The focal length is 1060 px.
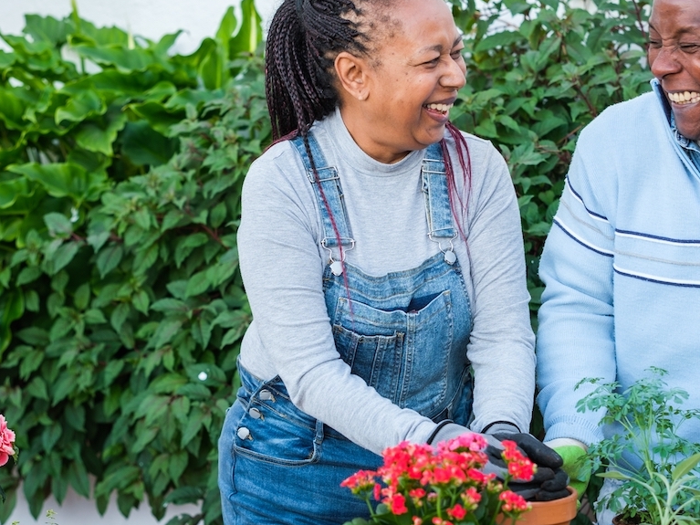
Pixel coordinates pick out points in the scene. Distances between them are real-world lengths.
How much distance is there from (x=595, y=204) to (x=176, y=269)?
5.72 feet

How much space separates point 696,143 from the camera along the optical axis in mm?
1972

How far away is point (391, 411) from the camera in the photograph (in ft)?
5.63

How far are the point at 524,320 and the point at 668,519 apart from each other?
558mm

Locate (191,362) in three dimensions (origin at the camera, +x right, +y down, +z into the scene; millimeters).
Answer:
(-482, 303, 3241)

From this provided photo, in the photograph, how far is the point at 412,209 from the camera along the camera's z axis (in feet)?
6.31

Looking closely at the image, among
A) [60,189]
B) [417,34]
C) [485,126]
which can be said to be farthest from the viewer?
[60,189]

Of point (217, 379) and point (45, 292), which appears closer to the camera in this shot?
point (217, 379)

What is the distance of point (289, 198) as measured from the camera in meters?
1.85

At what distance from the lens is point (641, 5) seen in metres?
3.18

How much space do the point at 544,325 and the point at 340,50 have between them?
0.67 metres

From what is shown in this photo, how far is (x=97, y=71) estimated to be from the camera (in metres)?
4.32

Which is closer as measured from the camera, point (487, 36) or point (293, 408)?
point (293, 408)

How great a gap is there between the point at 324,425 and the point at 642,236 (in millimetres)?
692

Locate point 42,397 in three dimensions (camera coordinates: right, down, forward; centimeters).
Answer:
(-104, 46, 362)

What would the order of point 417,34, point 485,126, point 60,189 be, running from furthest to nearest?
point 60,189 > point 485,126 > point 417,34

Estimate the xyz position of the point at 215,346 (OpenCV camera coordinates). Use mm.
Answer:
(-417, 262, 3317)

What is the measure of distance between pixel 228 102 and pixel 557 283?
1558mm

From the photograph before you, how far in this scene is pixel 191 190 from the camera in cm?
324

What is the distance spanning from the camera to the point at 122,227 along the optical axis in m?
3.35

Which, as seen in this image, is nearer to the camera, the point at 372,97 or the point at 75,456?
the point at 372,97

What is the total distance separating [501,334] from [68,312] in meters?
2.02

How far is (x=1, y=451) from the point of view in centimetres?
169
